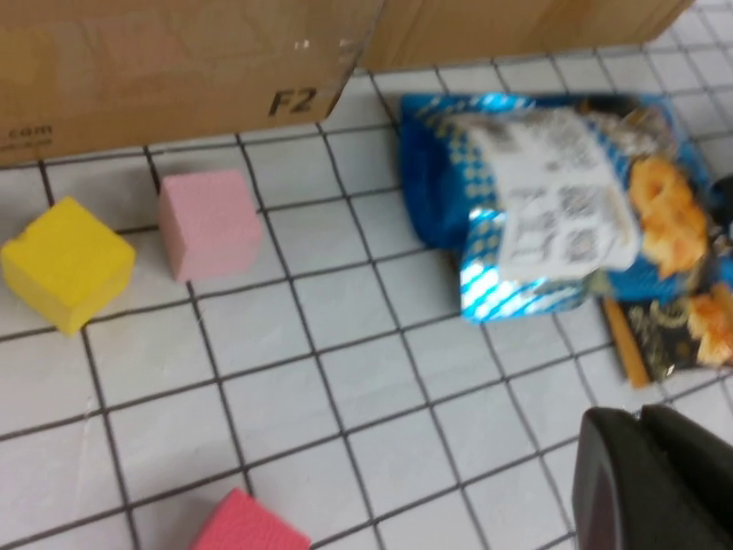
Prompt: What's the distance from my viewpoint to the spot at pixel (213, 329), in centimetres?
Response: 31.9 cm

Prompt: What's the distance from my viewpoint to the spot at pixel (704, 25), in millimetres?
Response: 592 mm

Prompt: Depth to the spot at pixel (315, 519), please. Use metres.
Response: 0.300 m

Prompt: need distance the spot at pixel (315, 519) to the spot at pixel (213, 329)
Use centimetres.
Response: 9.6 cm

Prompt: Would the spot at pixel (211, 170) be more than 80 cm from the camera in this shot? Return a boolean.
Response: false

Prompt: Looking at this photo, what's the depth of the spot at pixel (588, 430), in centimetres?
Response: 10.8 cm

